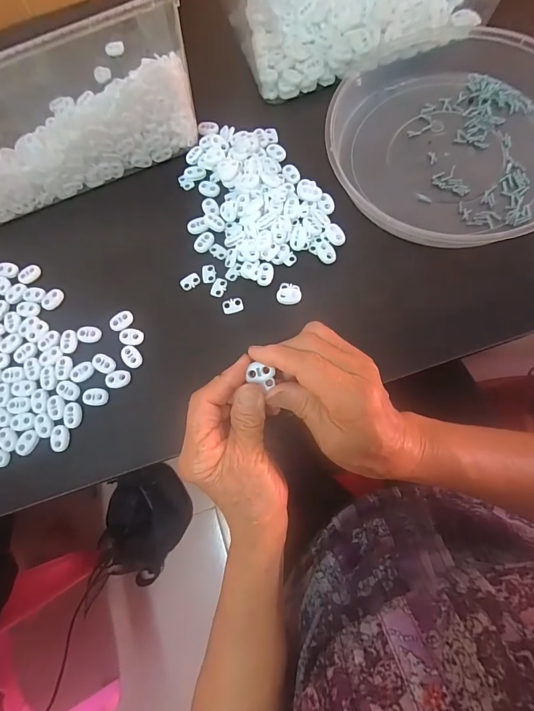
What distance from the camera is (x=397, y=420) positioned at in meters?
0.247

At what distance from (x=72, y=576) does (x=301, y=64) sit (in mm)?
1079

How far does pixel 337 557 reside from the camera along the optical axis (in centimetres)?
33.9

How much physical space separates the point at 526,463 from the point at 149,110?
422mm

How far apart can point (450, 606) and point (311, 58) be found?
0.499m

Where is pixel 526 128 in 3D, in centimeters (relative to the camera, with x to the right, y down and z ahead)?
(25.6, -22.5, 35.9)

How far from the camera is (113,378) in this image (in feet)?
1.061

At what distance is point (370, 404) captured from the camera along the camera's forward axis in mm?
215

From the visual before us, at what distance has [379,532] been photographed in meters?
0.338

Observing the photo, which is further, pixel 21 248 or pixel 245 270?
pixel 21 248

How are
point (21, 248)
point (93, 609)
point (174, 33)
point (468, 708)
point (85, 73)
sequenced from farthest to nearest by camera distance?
1. point (93, 609)
2. point (85, 73)
3. point (21, 248)
4. point (174, 33)
5. point (468, 708)

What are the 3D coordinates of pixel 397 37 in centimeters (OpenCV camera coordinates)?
(13.4, -32.8, 37.5)

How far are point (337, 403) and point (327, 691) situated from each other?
0.187 meters

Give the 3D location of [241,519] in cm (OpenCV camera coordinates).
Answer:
(-1.7, 10.9, 24.0)

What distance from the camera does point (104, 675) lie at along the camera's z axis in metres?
0.875

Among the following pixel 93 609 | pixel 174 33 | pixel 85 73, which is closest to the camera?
pixel 174 33

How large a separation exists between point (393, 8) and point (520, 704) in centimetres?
56.6

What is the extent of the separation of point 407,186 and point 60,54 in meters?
0.406

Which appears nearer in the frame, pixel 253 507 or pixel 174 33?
pixel 253 507

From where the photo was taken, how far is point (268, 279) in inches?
13.37

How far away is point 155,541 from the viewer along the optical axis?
3.190 ft

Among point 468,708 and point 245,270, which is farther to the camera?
point 245,270

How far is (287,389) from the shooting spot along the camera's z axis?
0.249m
